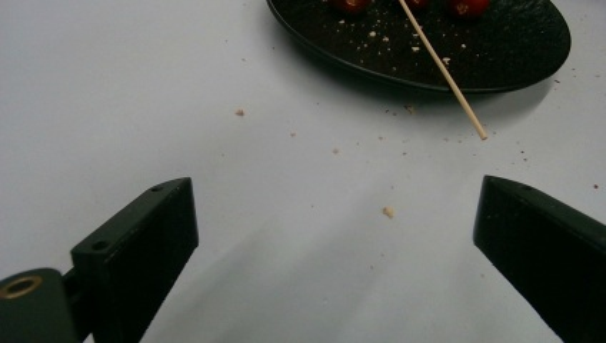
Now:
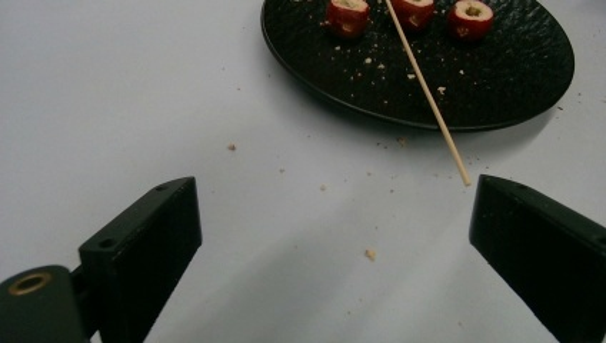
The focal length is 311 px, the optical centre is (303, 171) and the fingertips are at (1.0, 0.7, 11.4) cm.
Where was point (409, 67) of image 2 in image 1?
[413, 40]
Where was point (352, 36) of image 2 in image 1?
[355, 11]
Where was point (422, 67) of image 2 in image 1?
[428, 38]
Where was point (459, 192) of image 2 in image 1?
[470, 155]
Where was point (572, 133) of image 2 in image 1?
[571, 103]
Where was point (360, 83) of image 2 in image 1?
[367, 52]
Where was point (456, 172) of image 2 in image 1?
[467, 134]
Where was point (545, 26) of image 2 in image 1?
[539, 5]
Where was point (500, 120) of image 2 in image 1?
[507, 84]
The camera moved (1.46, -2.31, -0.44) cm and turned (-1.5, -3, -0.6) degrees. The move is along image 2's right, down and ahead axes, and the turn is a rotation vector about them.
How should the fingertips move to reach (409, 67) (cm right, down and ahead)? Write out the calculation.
In image 1: (413, 40)
Lens distortion: small
Without the rotation = (413, 40) rotated by (1.5, 3, 0.6) degrees = (435, 29)
Disparity in y = 29 - 67 = -38 px
Pixels from centre = 29 - 171 = -142 px
Depth = (focal length × move down - pixels from centre × move ahead) / disparity = (311 × (-2.31) - (-142) × (-0.44)) / (-38) = (-718.41 - 62.48) / (-38) = -780.89 / (-38) = 20.5 cm
Right of the camera = (x - centre x) × depth / focal length = (409 - 303) × 20.5 / 311 = 7.0 cm
Down from the camera = (y - centre y) × depth / focal length = (67 - 171) × 20.5 / 311 = -6.9 cm
Offset = (right, down, depth) - fingertips = (7.0, -6.9, 20.5) - (1.0, 0.7, 11.4) = (6.0, -7.6, 9.1) cm
If I closed now, would that point be between the fingertips? no
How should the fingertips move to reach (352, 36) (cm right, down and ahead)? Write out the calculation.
In image 1: (355, 11)
Lens distortion: small
Without the rotation = (355, 11) rotated by (1.5, 3, 0.6) degrees = (375, -1)
Disparity in y = -1 - 36 = -37 px
Pixels from centre = -1 - 171 = -172 px
Depth = (focal length × move down - pixels from centre × move ahead) / disparity = (311 × (-2.31) - (-172) × (-0.44)) / (-37) = (-718.41 - 75.68) / (-37) = -794.09 / (-37) = 21.5 cm
Right of the camera = (x - centre x) × depth / focal length = (352 - 303) × 21.5 / 311 = 3.4 cm
Down from the camera = (y - centre y) × depth / focal length = (36 - 171) × 21.5 / 311 = -9.3 cm
Offset = (right, down, depth) - fingertips = (3.4, -9.3, 21.5) - (1.0, 0.7, 11.4) = (2.4, -10.0, 10.1) cm
If I closed now, would that point be between the fingertips? no
